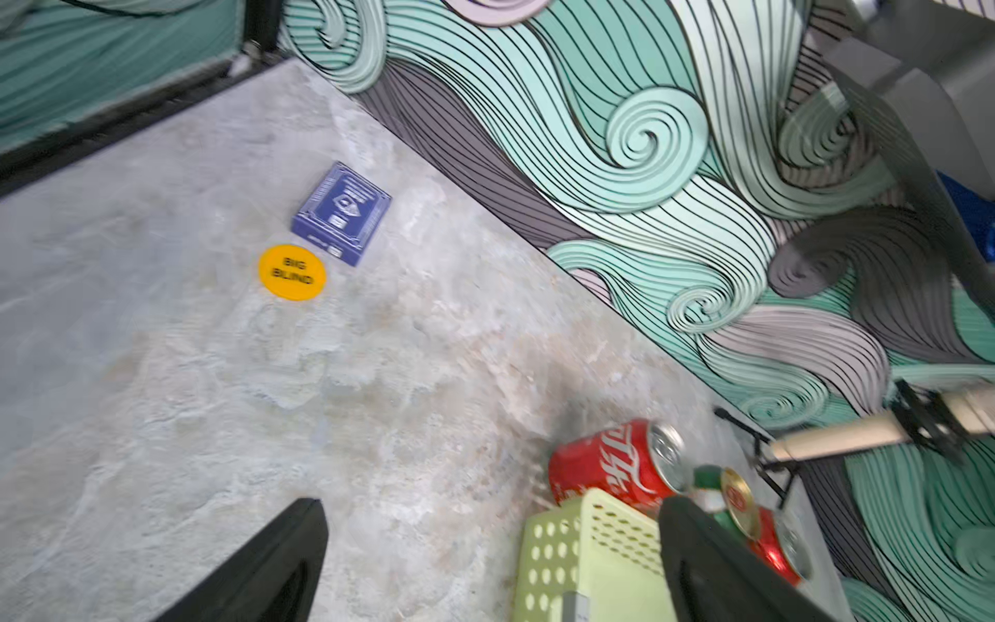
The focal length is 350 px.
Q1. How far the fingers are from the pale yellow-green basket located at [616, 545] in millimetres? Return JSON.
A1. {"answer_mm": 279}

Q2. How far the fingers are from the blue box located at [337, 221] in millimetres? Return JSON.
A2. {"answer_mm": 285}

